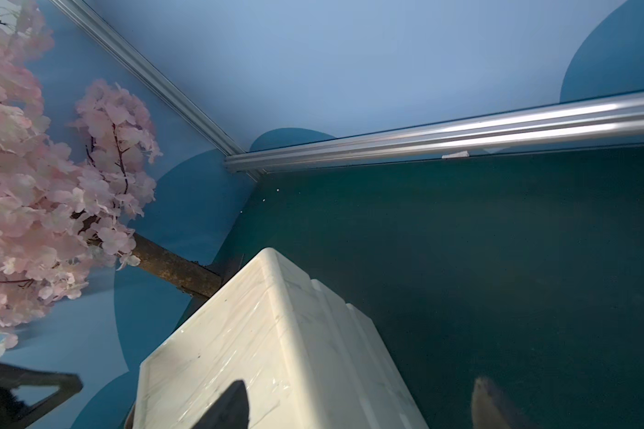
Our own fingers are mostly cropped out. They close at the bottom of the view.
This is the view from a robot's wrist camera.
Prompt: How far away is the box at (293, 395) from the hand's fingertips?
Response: 14.4 cm

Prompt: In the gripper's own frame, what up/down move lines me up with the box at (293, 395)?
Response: down 11.0 cm

